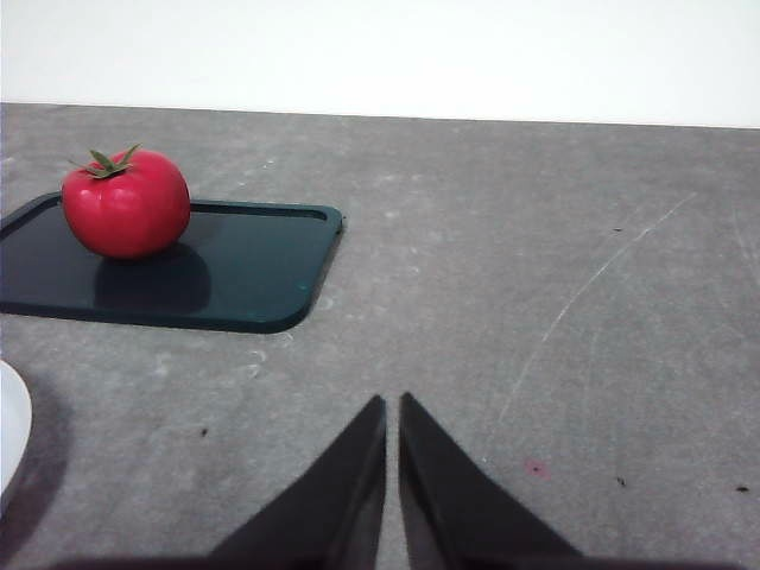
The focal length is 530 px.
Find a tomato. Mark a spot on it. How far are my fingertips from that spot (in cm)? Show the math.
Where the fingertips would meet: at (393, 411), depth ≈ 12.3 cm
Tomato: at (125, 201), depth ≈ 35.3 cm
Ahead = object depth − fingertip depth = 35.3 − 12.3 = 23.0 cm
Right of the fingertips ≈ -17.4 cm
Down from the fingertips ≈ -8.4 cm
Distance = √(ahead² + right² + down²) = √(23.0² + (-17.4)² + (-8.4)²) = 30.0 cm
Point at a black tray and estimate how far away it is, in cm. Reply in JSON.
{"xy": [244, 270], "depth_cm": 38.0}
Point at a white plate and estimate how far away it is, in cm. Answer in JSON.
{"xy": [14, 394], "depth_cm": 26.5}
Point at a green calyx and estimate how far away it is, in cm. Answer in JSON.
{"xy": [109, 166], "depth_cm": 36.4}
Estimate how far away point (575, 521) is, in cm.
22.4
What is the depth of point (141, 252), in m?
0.372
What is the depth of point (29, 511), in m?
0.226
